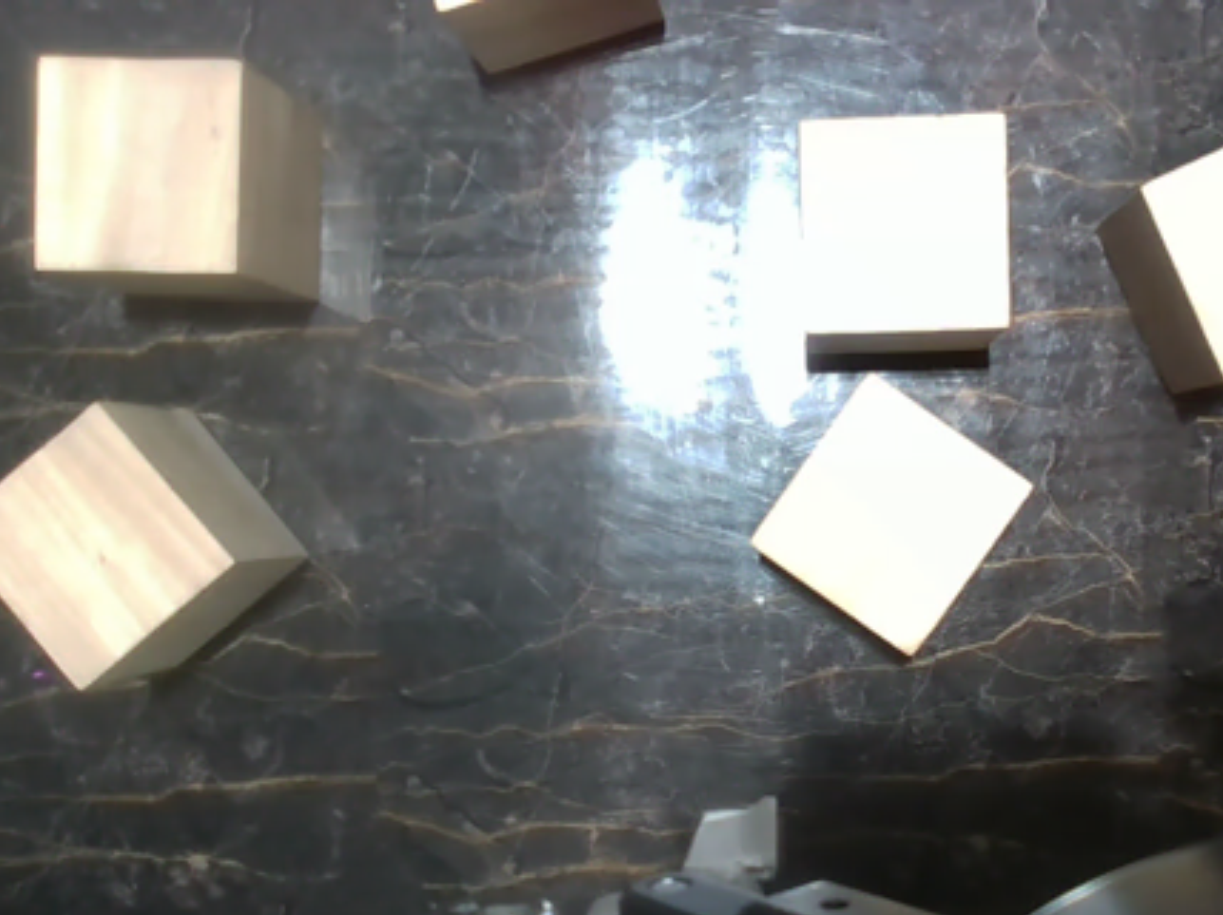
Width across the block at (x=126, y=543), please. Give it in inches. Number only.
3.0
